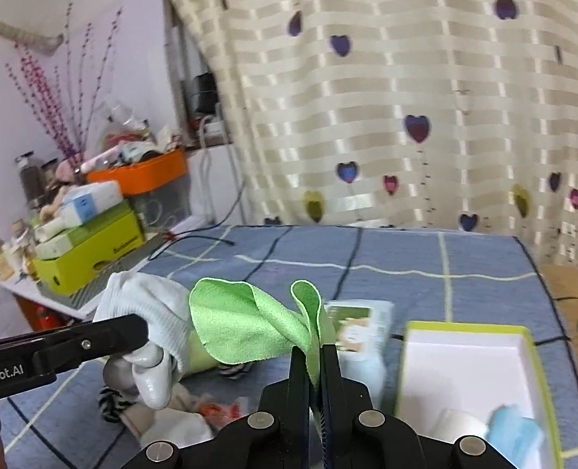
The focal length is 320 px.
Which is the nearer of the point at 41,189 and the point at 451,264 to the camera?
the point at 451,264

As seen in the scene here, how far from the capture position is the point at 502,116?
53.1 cm

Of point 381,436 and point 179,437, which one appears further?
point 179,437

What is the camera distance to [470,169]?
588mm

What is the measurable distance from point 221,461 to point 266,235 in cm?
65.1

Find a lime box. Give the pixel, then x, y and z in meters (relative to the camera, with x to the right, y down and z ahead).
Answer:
(95, 251), at (-0.455, 0.027, 0.662)

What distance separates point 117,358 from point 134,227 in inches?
27.79

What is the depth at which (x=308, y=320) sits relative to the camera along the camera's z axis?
11.6 centimetres

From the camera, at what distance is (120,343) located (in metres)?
0.15

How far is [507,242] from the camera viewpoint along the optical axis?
1.719 feet

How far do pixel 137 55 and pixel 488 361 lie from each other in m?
1.10

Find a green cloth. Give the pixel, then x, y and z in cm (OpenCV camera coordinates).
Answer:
(247, 324), at (-1.6, 3.5, 12.2)

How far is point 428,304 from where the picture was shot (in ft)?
1.36

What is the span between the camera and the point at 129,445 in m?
0.27

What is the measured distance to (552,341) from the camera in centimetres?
28.3

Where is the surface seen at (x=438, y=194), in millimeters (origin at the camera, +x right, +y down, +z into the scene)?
(332, -97, 668)

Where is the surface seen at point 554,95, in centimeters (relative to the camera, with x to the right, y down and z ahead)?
(50.6, -29.5, 43.3)

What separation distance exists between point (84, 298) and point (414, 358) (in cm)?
62.6

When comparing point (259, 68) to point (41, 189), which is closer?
point (259, 68)
